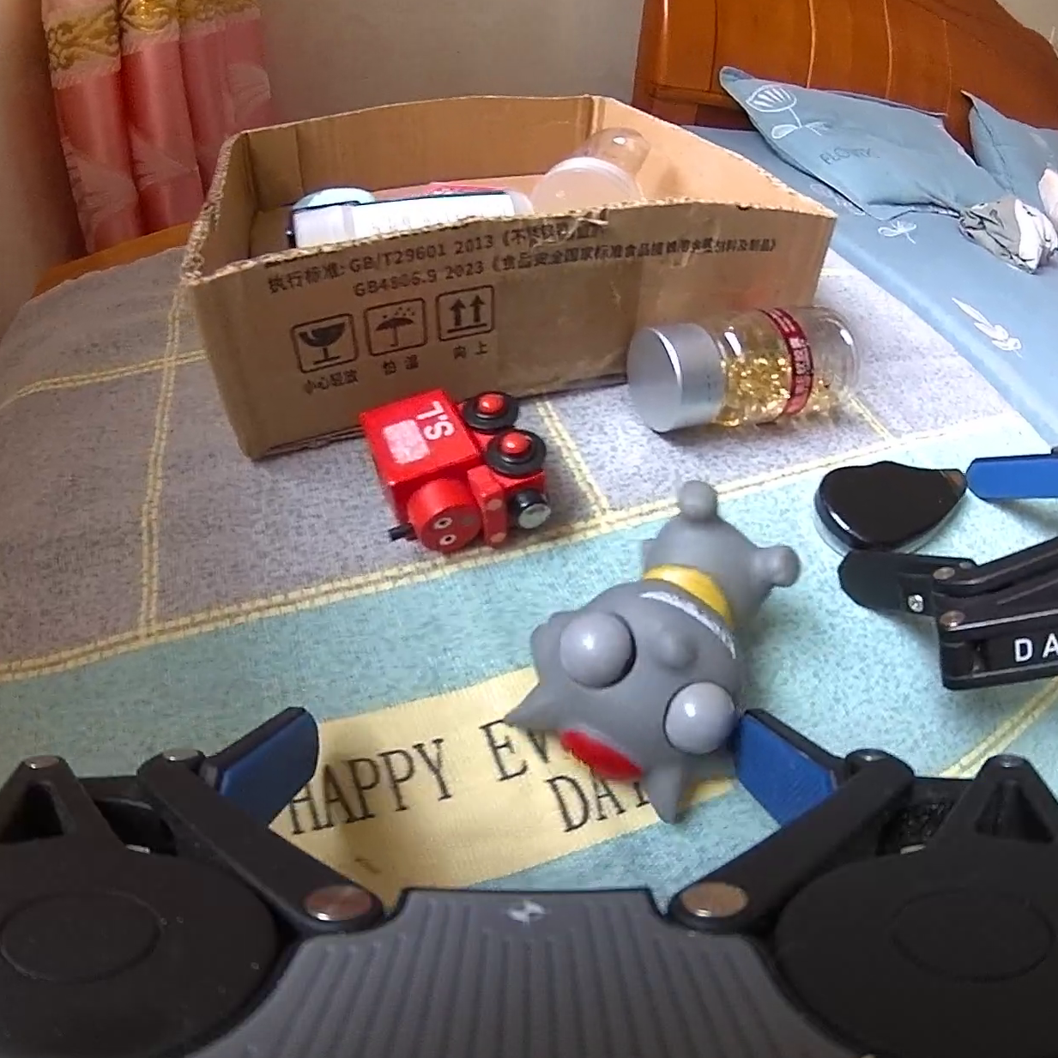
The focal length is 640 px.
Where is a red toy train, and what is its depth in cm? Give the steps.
Location: (463, 476)
Edge pixels: (387, 489), (545, 446)
Apparent size = sqrt((545 - 387)^2 + (489 - 446)^2) = 164 px
True size ≈ 4.9 cm
Distance = focal length * true size / apparent size = 640 * 4.9 / 164 = 19.1 cm
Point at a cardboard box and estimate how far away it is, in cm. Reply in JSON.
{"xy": [316, 336], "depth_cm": 19.1}
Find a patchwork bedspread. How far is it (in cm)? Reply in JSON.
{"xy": [115, 592], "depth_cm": 18.3}
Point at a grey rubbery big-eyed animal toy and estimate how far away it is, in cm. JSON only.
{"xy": [640, 674], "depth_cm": 13.3}
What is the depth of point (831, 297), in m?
0.338
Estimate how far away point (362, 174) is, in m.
0.357
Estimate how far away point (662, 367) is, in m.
0.217
